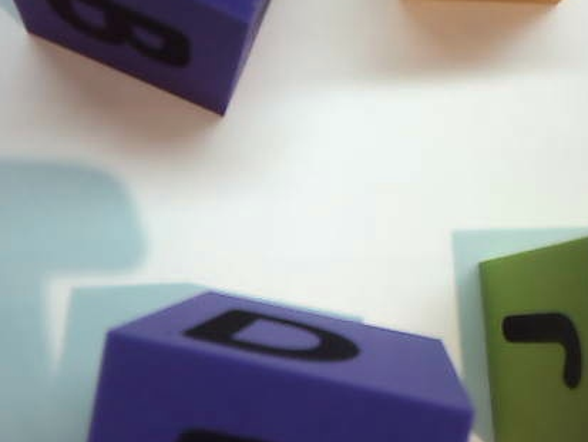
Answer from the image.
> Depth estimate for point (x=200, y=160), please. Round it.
6 inches
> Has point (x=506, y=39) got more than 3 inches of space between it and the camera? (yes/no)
Yes
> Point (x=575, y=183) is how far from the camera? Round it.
7 inches
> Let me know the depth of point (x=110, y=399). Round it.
3 inches
